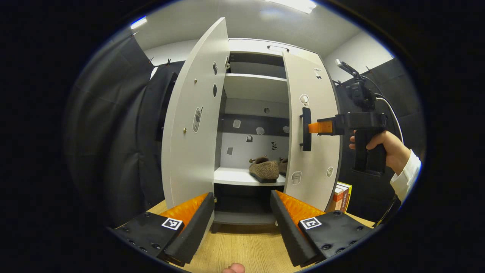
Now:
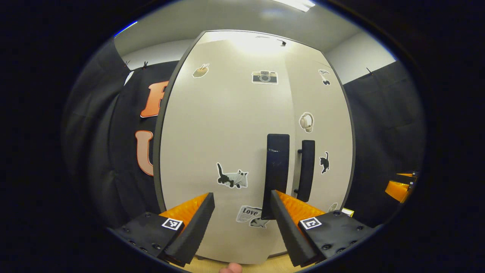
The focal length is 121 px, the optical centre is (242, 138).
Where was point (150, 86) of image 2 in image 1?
[174, 81]
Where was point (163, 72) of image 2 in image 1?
hidden
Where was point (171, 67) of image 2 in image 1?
hidden
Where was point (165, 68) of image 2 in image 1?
hidden
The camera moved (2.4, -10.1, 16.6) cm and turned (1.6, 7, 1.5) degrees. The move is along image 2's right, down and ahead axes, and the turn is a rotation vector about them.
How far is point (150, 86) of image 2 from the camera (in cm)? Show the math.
Match in image 1: (174, 81)
Lens distortion: too large to triangulate
Depth by eye ≈ 76.3 cm
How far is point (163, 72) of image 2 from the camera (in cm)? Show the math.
Match in image 1: hidden, so can't triangulate
Depth by eye ≈ 81.8 cm
